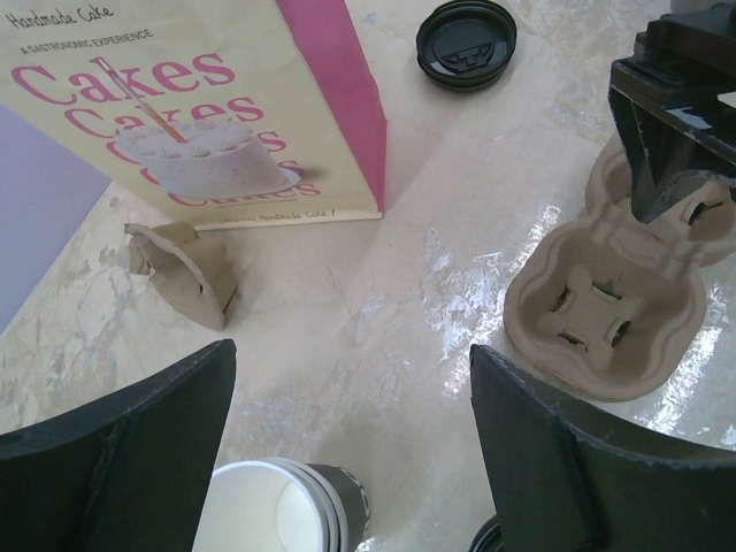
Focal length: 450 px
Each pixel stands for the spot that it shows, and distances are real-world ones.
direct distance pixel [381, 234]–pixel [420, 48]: 18.2 centimetres
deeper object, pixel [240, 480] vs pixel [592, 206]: Pixel [592, 206]
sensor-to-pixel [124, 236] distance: 48.8 centimetres
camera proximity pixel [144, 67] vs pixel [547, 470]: Pixel [547, 470]
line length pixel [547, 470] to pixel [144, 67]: 26.6 centimetres
